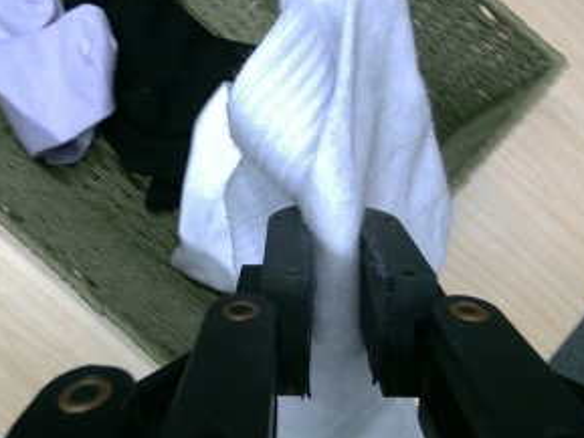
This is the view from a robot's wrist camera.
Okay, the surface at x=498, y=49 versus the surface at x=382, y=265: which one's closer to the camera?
The surface at x=382, y=265, I think.
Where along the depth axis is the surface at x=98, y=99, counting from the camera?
29.7 cm, roughly.
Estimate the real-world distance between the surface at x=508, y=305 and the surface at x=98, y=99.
It's about 34.3 cm.
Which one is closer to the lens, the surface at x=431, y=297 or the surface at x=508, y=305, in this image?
Closer: the surface at x=431, y=297
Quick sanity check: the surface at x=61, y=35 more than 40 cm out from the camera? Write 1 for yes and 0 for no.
0
